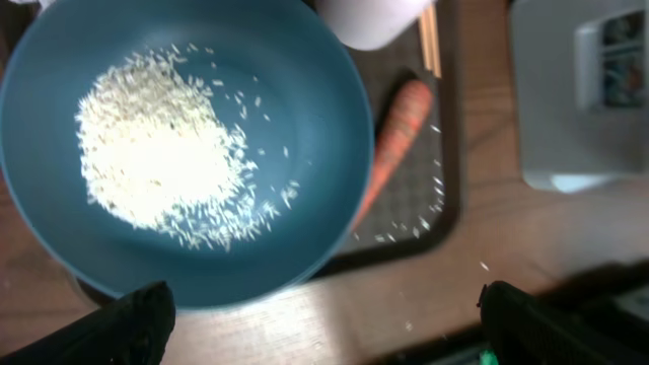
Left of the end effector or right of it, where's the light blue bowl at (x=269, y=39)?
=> left
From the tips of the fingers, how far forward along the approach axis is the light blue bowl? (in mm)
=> 163 mm
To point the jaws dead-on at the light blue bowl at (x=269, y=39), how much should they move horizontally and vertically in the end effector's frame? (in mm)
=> left by 37 mm / up by 62 mm
